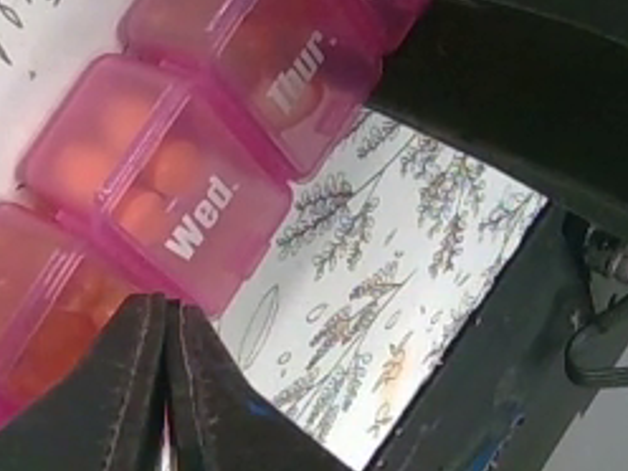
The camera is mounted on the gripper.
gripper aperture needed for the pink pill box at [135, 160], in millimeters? 28
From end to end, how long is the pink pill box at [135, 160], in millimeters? 41
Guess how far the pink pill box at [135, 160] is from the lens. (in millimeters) 147
